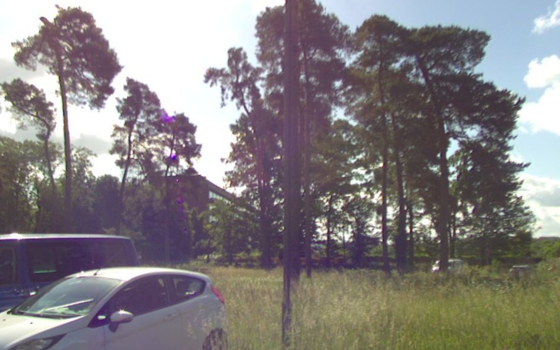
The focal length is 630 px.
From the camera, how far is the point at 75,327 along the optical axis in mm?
6295

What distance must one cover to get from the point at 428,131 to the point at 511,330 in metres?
39.9

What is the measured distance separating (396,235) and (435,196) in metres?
5.06

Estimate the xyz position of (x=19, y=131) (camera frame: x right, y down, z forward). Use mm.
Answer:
(-26136, -4384, 60821)

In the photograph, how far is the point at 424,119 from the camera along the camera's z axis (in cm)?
5402

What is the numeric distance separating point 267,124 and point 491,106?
51.9 ft

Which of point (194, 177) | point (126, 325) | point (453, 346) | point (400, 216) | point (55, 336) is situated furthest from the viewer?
point (194, 177)

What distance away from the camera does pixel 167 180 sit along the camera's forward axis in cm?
6553

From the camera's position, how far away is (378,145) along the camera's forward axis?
5451 cm

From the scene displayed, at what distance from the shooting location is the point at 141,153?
73.2 meters

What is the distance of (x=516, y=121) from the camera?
46735 millimetres

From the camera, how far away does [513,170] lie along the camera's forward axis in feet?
155

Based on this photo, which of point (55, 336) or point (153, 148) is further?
point (153, 148)

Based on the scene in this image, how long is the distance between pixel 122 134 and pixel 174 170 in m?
9.91

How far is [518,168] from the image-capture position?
156 feet

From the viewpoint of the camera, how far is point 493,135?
5002 centimetres

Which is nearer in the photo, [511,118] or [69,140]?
[69,140]

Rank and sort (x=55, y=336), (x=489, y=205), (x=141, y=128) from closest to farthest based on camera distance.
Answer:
(x=55, y=336)
(x=489, y=205)
(x=141, y=128)

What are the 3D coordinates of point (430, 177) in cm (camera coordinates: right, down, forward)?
(1272, 39, 5715)

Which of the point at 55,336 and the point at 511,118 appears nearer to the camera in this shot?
the point at 55,336

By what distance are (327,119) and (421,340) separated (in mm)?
35359

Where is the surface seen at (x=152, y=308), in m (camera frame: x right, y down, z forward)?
(-1.61, 1.64, 7.69)

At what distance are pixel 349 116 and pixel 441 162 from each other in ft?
45.1
